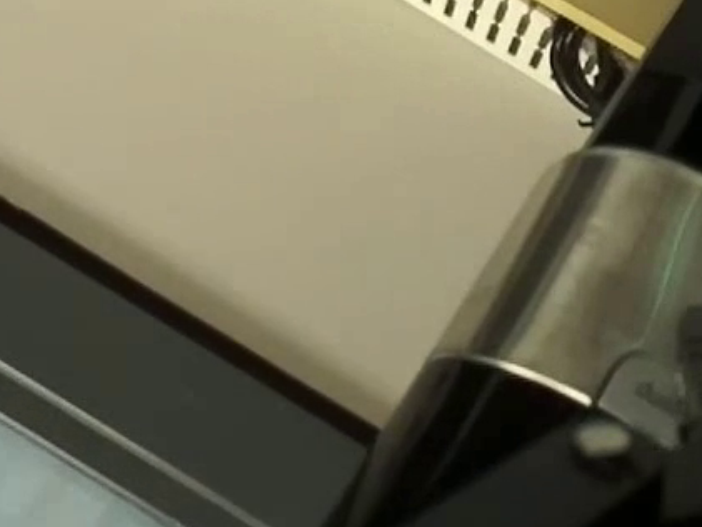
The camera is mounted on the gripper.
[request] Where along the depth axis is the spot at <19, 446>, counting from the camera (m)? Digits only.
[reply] 0.630
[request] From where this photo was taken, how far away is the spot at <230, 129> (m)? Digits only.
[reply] 0.602
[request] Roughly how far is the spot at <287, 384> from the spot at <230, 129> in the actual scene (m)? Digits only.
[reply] 0.126
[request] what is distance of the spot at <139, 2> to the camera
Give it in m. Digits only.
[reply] 0.624
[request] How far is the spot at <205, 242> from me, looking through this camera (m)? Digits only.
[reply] 0.583
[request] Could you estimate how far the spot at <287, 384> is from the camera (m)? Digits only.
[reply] 0.572
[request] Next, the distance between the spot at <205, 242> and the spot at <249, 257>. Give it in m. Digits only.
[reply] 0.021
